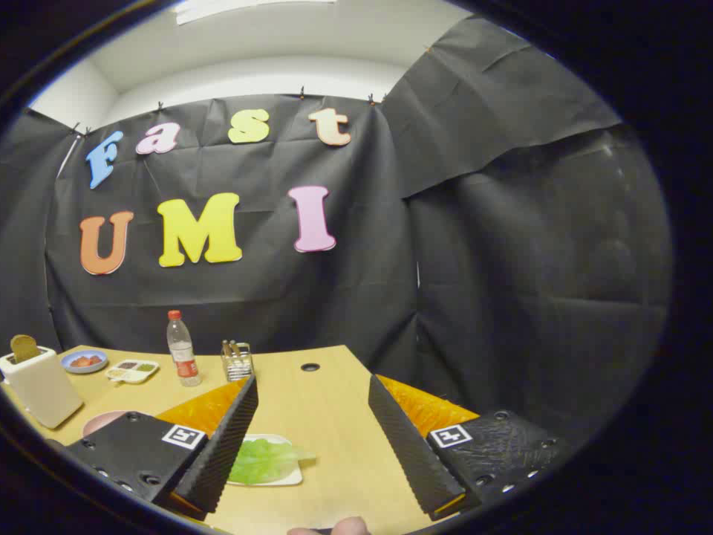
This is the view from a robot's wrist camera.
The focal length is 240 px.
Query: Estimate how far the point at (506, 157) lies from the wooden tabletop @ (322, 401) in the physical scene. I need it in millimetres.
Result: 868
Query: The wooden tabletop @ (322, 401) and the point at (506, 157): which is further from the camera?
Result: point at (506, 157)
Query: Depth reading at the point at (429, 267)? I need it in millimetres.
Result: 952
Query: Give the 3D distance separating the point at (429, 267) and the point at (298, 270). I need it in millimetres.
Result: 528
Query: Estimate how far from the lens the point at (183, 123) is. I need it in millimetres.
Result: 729
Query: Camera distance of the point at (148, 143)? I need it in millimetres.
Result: 655
